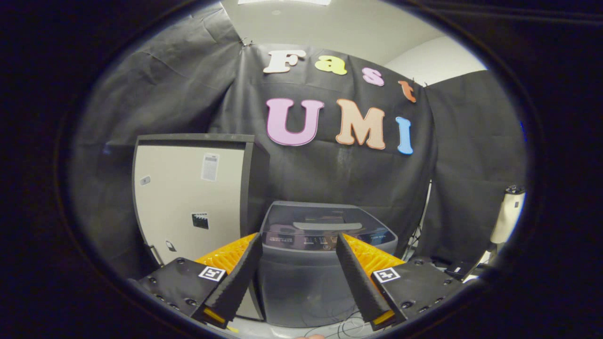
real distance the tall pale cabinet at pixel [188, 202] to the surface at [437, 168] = 149.0 cm
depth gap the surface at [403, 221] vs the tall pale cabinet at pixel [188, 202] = 65.3 cm
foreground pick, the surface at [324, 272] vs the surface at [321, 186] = The surface at [324, 272]
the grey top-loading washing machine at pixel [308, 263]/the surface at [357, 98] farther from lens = The surface at [357, 98]
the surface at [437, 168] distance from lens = 92.5 cm
